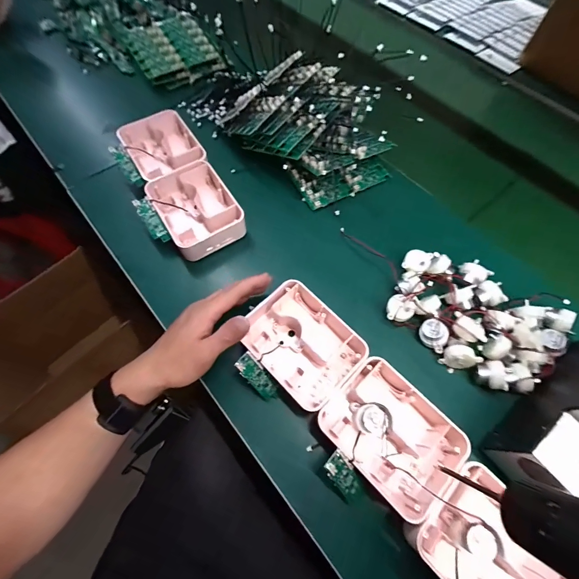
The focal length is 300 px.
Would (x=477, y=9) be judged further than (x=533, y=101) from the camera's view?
Yes

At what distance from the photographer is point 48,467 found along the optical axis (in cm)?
27.3

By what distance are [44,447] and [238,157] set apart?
454mm

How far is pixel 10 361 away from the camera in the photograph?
798mm

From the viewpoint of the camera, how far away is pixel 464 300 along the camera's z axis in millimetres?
378

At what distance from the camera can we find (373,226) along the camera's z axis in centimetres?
50.2

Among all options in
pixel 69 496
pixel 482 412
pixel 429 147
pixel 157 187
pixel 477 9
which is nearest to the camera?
pixel 69 496

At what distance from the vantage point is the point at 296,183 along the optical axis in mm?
476

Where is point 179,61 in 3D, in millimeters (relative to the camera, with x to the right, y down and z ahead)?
(-202, -418, 555)

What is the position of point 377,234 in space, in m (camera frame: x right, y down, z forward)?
(0.148, -0.092, 0.510)

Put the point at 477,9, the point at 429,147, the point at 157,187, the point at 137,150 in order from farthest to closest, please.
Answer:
the point at 477,9
the point at 429,147
the point at 137,150
the point at 157,187

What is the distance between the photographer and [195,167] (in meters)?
0.443

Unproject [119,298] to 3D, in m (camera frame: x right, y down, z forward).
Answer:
(-0.572, 0.032, 1.019)

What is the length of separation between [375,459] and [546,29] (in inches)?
32.94

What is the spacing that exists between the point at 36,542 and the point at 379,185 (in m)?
0.584

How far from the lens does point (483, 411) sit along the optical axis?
34.9 cm

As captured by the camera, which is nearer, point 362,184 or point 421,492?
point 421,492

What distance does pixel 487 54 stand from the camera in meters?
0.659

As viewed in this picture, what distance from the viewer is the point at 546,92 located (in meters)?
0.637

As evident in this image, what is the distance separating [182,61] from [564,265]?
0.720 metres

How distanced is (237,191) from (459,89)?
0.595 metres

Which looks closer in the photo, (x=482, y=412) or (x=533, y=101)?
(x=482, y=412)

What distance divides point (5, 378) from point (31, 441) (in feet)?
2.574
